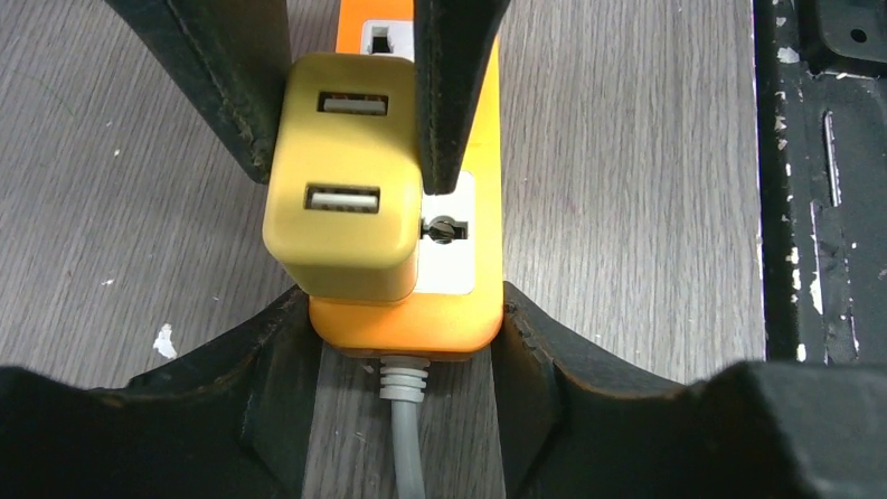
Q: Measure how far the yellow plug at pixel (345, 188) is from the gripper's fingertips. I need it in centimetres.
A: Roughly 7.4 centimetres
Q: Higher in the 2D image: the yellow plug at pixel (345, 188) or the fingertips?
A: The yellow plug at pixel (345, 188)
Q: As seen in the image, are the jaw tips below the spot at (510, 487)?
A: No
